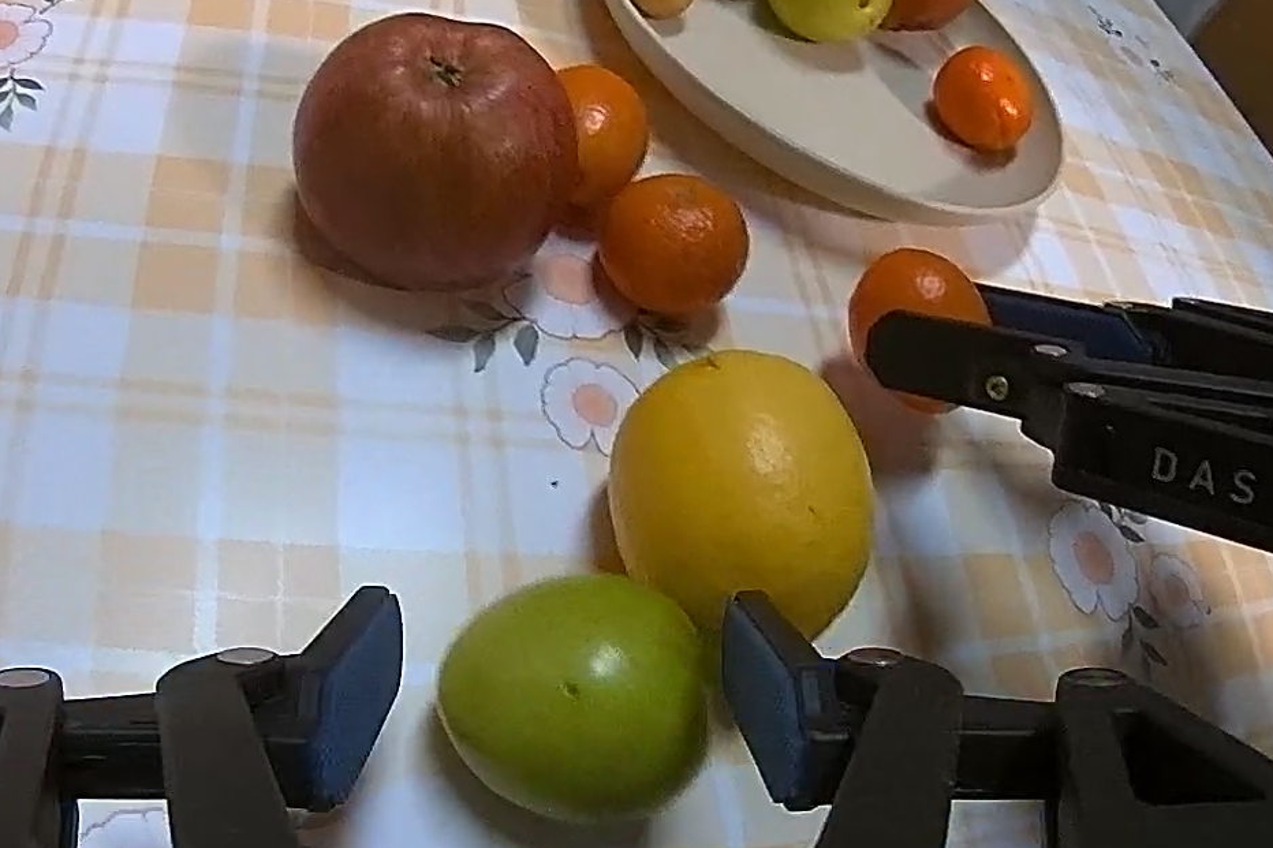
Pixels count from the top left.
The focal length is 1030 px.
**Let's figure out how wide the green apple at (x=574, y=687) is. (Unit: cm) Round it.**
4 cm

